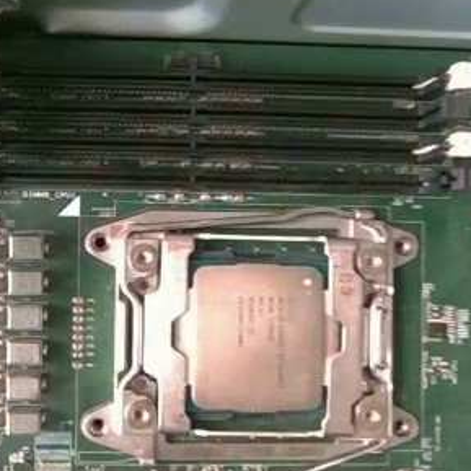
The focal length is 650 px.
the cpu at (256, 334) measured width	4.4 cm
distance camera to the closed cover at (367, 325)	19.4 cm
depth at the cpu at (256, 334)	19.0 cm
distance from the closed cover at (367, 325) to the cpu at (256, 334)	3.5 cm
